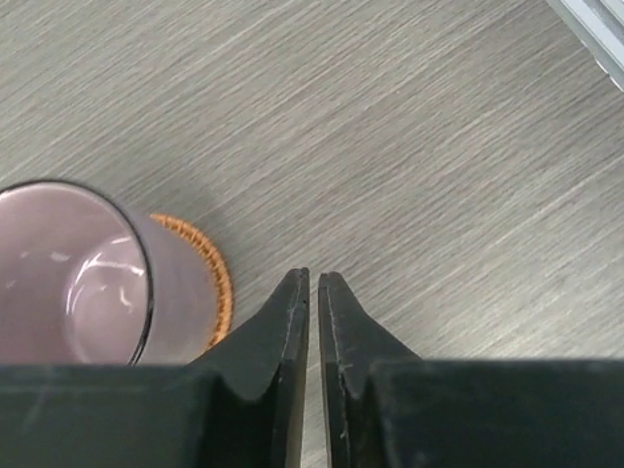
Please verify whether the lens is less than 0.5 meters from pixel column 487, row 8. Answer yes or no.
yes
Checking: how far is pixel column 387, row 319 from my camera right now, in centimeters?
Roughly 25.7 centimeters.
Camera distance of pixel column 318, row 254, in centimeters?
Depth: 26.7 centimeters.
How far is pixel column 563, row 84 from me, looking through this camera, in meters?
0.266 meters from the camera.
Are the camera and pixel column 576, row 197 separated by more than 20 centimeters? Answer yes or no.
yes
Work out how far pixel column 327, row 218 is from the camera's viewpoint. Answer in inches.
Roughly 10.6 inches from the viewpoint.
